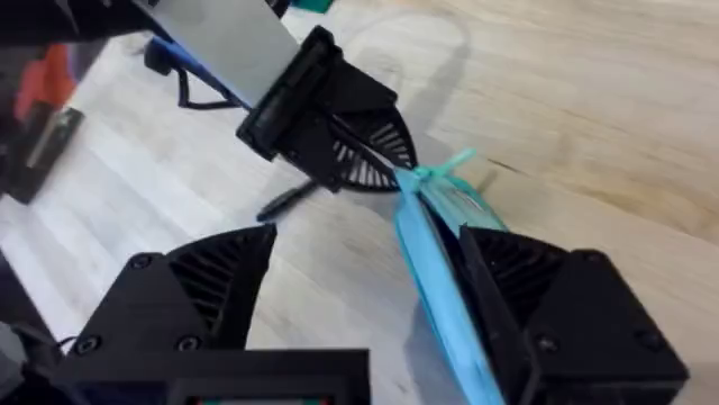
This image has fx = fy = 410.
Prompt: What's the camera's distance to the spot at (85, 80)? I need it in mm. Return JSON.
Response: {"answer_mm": 788}

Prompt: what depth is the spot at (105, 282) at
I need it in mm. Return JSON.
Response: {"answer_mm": 554}

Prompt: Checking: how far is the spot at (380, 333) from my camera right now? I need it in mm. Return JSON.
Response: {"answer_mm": 367}

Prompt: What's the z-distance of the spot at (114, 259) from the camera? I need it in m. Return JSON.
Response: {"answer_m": 0.563}

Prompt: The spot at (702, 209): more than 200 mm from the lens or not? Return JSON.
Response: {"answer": true}

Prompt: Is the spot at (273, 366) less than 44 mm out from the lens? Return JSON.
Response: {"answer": false}

